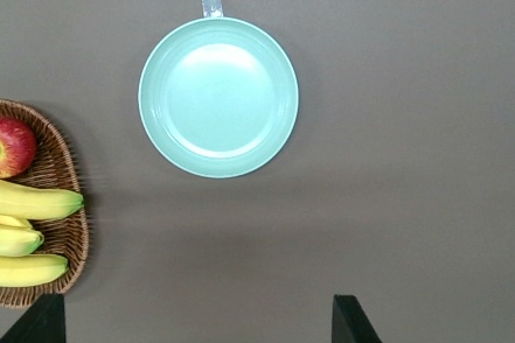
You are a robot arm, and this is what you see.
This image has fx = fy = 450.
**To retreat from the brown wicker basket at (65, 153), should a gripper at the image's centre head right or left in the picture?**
right

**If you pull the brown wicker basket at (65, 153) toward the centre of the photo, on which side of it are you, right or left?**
right

